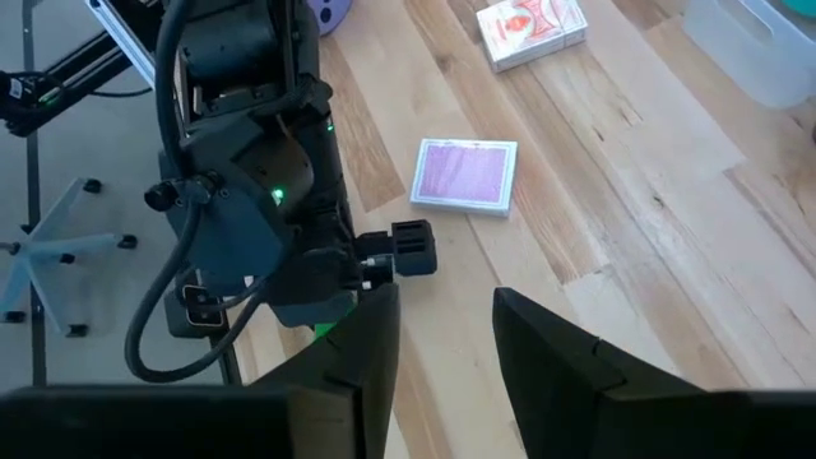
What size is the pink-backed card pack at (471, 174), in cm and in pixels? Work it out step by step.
Actual span ≈ 9.0 cm
Endpoints: (417, 168), (512, 179)
Span in pixels = √((512 − 417)² + (179 − 168)²) = 96 px
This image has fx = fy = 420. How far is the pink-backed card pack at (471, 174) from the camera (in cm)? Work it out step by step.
Depth = focal length × actual span ÷ span in pixels = 420 × 9.0 ÷ 96 = 39.4 cm
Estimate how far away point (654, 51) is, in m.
0.378
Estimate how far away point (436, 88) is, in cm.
43.9
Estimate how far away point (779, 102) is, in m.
0.326
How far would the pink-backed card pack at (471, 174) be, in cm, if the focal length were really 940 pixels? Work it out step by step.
Depth = focal length × actual span ÷ span in pixels = 940 × 9.0 ÷ 96 = 88.1 cm
